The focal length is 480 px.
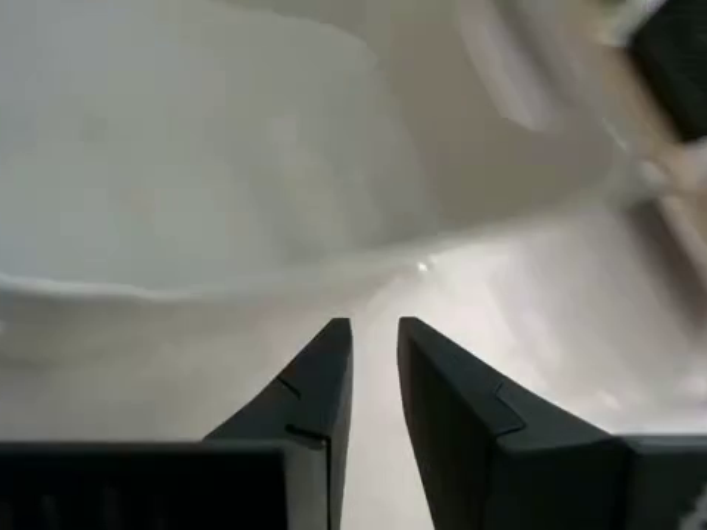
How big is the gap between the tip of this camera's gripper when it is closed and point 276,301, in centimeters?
6.3

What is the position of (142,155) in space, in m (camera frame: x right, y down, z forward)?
(-0.071, -0.037, 0.160)

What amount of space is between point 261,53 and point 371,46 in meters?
0.072

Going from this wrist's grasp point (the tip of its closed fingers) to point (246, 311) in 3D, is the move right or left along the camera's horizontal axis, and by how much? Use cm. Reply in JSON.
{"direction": "left", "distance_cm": 4.3}

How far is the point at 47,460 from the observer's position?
0.034 meters

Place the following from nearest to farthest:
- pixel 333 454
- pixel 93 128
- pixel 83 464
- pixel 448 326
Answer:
pixel 83 464 → pixel 333 454 → pixel 93 128 → pixel 448 326

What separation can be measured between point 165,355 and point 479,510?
0.101m

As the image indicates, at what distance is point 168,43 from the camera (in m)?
0.177

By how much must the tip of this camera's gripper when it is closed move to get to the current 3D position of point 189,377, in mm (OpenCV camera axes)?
(-56, 14, 30)

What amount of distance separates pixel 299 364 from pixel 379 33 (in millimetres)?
226

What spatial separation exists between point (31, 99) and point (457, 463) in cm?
15.6

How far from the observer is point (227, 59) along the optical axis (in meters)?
0.192

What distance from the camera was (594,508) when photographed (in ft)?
0.142

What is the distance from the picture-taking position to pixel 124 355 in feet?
0.431

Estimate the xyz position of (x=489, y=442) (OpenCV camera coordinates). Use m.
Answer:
(0.018, 0.023, 0.063)

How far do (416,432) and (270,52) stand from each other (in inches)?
6.85

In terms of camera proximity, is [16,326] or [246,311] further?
[246,311]

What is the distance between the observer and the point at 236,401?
0.144m

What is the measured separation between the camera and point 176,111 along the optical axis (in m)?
0.172

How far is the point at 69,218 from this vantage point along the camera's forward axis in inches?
5.58

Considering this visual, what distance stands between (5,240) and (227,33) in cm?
11.8

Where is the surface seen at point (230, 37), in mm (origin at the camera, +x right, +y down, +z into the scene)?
(-50, -93, 195)

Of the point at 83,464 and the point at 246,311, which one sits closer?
the point at 83,464

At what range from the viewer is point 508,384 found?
0.076 meters

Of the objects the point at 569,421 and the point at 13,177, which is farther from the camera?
the point at 13,177

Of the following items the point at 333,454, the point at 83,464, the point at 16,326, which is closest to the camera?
the point at 83,464

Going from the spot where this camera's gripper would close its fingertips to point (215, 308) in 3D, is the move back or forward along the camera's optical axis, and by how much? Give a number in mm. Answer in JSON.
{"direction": "forward", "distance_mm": 40}
